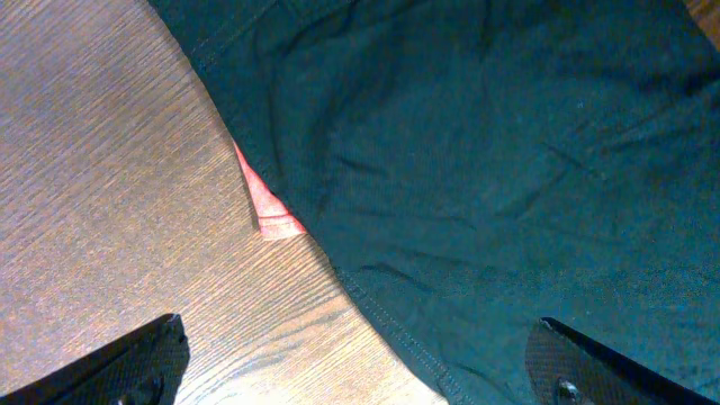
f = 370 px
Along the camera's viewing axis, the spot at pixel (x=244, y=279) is 259 millimeters out.
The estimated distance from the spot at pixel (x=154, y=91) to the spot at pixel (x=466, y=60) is 203 millimeters.
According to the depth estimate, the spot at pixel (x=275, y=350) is 267 millimeters from the camera.
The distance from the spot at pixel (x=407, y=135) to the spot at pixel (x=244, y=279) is 151 millimeters.
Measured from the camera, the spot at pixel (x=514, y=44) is 224 millimeters away.
